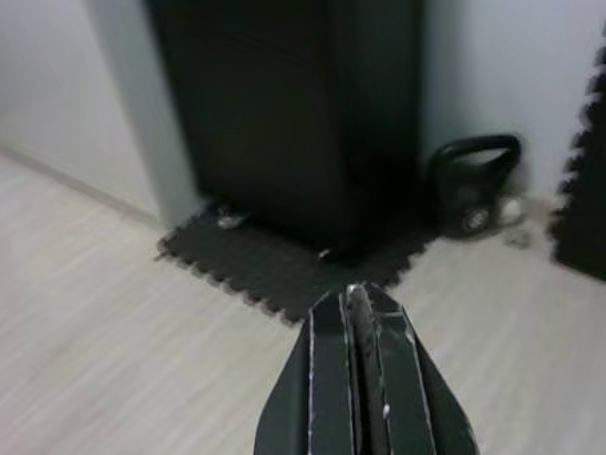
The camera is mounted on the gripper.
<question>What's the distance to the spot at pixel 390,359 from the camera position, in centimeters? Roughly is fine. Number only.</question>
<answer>8</answer>
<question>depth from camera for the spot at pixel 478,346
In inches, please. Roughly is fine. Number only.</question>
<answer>38</answer>
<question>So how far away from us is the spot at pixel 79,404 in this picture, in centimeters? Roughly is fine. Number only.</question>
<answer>101</answer>
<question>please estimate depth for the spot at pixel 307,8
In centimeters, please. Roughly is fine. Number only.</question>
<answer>84</answer>
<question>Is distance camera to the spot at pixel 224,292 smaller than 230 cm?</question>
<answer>yes</answer>
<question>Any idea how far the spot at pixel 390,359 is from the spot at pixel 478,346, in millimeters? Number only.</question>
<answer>965</answer>
